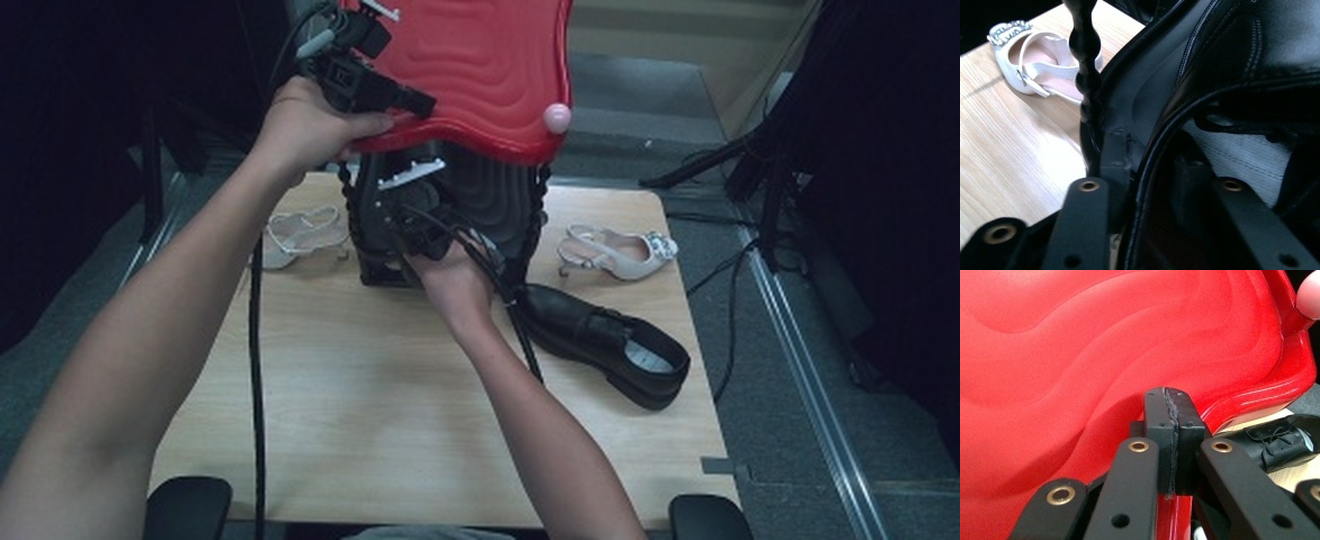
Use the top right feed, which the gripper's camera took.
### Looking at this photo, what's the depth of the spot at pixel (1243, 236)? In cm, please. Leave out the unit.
5.4

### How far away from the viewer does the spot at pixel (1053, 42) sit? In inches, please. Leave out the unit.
11.7

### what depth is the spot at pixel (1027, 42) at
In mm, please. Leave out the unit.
279

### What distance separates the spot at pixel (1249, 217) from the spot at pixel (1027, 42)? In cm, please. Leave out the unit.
29.9

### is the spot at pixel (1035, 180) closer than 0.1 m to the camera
nope

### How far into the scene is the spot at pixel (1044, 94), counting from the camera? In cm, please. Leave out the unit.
25.8

